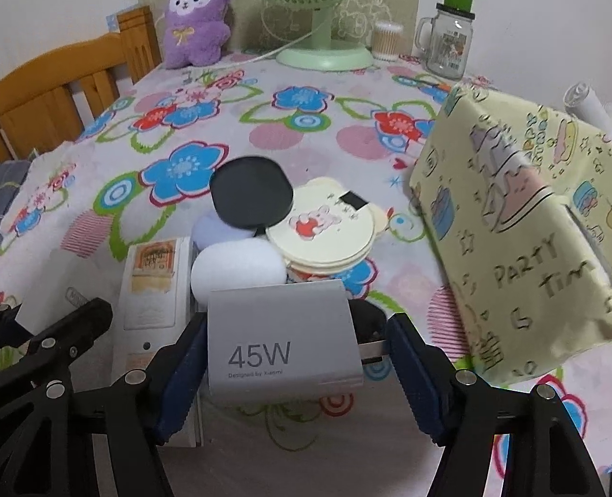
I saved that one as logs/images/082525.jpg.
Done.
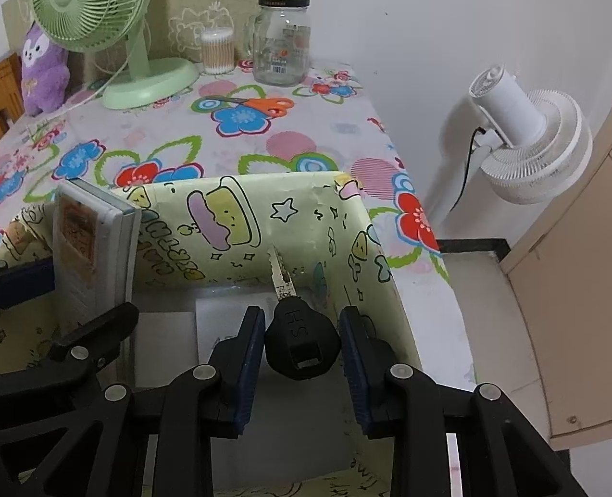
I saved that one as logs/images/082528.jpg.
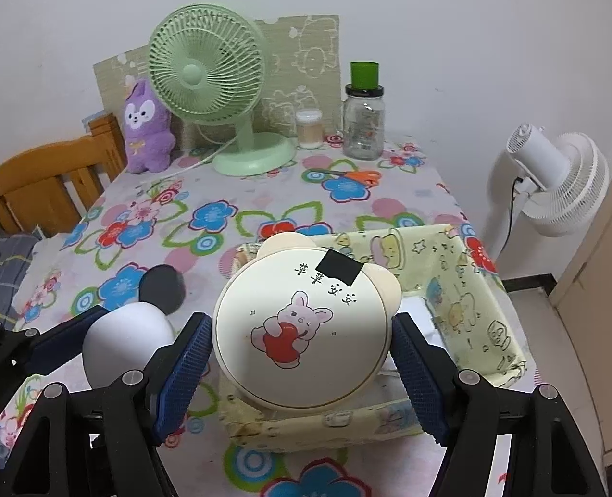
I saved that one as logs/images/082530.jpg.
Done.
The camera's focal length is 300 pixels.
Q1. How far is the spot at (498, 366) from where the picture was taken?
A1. about 168 millimeters

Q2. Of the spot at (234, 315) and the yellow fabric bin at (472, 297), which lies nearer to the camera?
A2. the spot at (234, 315)

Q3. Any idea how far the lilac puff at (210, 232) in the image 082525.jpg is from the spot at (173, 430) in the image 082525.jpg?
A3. about 137 millimeters

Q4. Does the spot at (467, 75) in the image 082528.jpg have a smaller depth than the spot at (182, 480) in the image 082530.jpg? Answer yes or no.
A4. no

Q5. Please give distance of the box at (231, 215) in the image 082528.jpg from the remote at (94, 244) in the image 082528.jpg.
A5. about 67 millimeters

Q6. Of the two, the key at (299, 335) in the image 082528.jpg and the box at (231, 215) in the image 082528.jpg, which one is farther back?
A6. the box

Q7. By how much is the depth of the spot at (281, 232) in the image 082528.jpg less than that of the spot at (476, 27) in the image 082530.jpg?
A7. 288 millimeters

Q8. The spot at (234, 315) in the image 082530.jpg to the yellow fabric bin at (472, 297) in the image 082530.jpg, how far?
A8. about 184 millimeters

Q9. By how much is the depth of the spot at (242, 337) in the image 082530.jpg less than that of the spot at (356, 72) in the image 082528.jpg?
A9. 402 millimeters

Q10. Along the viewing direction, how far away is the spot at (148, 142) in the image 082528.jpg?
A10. about 298 millimeters

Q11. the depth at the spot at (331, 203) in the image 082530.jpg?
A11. about 449 millimeters

